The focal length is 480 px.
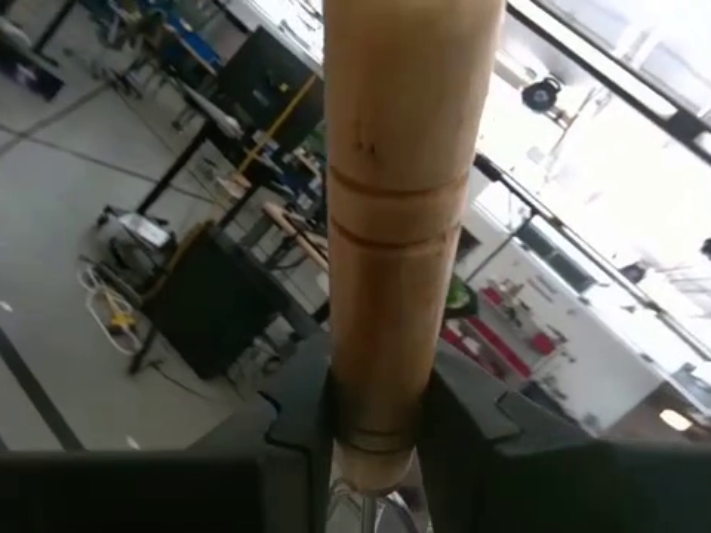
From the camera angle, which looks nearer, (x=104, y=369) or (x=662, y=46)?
(x=104, y=369)

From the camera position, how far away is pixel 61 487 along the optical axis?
0.03m

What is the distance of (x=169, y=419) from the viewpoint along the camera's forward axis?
2.02 m

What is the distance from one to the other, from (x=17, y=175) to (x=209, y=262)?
1318mm

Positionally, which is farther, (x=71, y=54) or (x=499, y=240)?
(x=71, y=54)

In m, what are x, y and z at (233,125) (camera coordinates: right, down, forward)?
(-0.741, -0.854, 2.851)

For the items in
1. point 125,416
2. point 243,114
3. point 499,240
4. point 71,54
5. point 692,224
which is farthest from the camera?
point 71,54

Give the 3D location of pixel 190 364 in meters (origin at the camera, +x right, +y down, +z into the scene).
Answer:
(-0.870, 0.518, 2.457)

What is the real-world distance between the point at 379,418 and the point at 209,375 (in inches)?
101.04

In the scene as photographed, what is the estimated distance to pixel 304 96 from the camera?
251.4 centimetres

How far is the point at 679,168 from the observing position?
347.3cm

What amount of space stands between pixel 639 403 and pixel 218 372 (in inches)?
134.46

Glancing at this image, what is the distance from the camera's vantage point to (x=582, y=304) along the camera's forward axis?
4.10 meters

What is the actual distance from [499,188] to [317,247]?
2.17m

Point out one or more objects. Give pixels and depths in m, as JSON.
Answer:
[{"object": "wooden tool handle", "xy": [409, 194], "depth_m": 0.058}]

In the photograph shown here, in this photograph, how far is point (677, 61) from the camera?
116.76 inches

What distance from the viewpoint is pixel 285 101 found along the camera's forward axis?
258.5 centimetres

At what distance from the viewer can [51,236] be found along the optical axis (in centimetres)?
239.1
